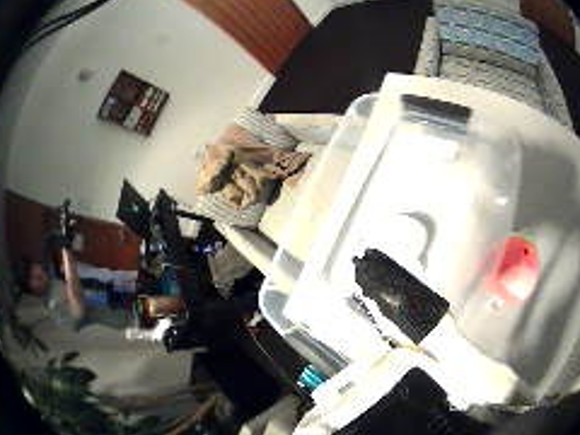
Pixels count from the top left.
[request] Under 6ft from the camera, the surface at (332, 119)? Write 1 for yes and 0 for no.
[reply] 1
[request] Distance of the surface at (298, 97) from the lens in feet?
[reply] 6.4
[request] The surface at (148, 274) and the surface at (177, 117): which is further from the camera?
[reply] surface at (177, 117)
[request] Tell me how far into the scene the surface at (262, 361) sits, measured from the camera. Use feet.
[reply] 4.1
